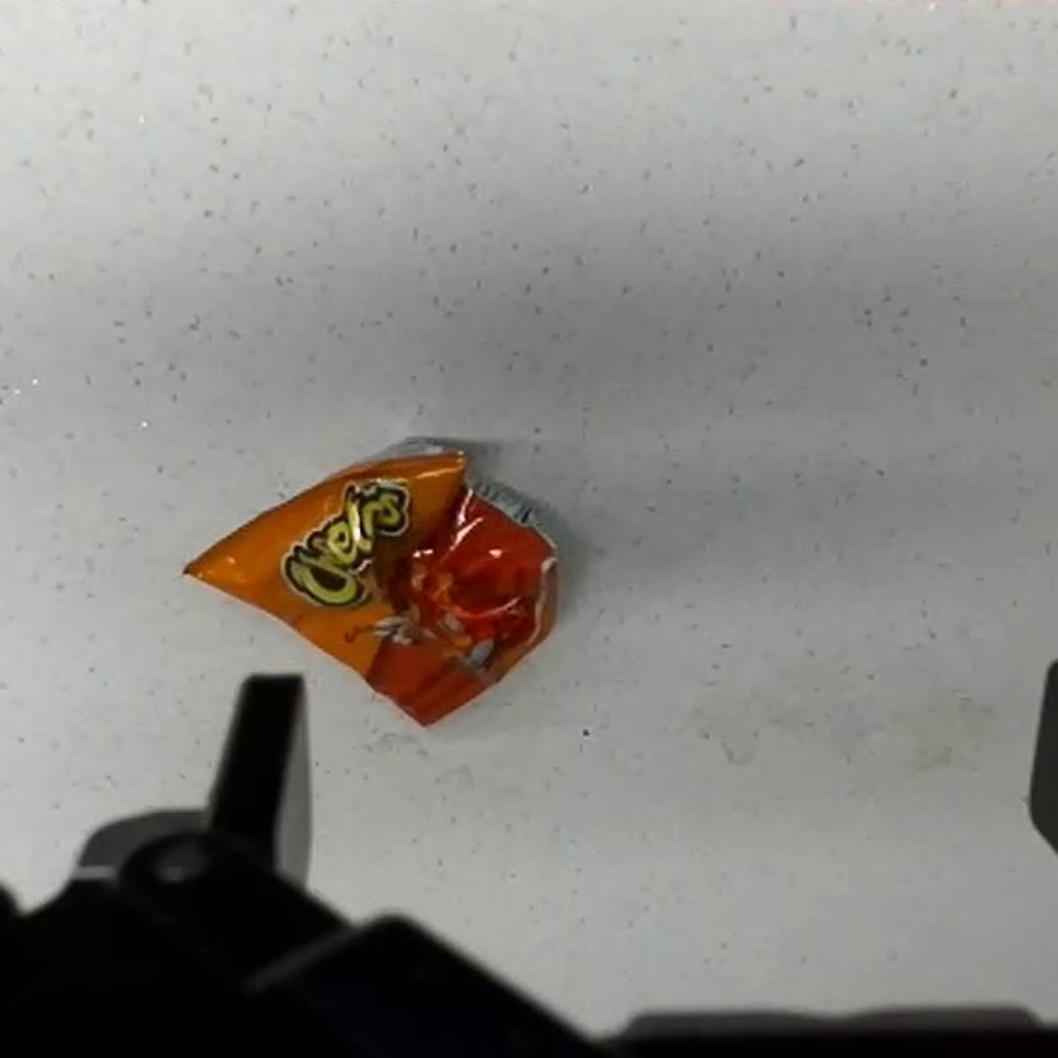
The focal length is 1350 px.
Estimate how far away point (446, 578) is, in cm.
50.5
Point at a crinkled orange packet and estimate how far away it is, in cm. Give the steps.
Position in the image: (399, 561)
Edges: (300, 496), (534, 646)
Span in the image = √((534 − 300)² + (646 − 496)²) = 278 px
Real span ≈ 10.6 cm
Distance from the camera = focal length × real span ÷ span in the image = 1350 × 10.6 ÷ 278 = 51.5 cm
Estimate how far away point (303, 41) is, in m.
0.452
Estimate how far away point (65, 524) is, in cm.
51.7
